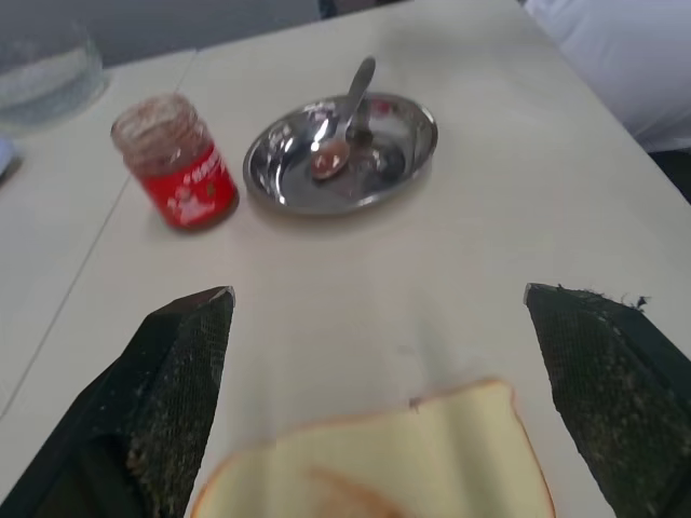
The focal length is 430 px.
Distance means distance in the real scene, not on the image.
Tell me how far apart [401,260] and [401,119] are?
0.412 ft

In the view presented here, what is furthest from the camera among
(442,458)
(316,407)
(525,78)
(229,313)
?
(525,78)

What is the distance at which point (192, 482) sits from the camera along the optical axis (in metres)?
0.072

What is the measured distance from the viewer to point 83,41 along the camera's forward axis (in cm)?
54.9

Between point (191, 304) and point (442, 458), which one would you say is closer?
point (191, 304)

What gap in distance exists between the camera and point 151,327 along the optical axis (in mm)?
72

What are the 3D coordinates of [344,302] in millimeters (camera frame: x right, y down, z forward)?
(0, 23, 242)

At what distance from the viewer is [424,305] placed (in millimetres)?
229

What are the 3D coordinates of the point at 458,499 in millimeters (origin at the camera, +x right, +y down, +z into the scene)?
(43, 90, 160)

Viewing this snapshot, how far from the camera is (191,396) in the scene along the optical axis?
7.2 centimetres

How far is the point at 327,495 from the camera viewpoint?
17.1cm

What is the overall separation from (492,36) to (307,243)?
1.035 ft

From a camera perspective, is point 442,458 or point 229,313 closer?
point 229,313

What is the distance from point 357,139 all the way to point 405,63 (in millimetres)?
141

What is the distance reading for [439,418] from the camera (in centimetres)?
18.0

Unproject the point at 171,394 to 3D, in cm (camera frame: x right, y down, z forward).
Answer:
(-2.6, 2.0, 6.5)

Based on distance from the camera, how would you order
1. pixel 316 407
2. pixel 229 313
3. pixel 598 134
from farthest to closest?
pixel 598 134 > pixel 316 407 > pixel 229 313

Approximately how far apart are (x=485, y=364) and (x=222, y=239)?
0.634 feet

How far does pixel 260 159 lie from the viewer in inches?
12.69

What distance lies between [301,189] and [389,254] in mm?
91

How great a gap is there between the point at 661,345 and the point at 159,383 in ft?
0.248

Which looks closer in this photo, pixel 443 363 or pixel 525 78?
pixel 443 363

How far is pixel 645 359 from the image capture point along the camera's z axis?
0.063 meters
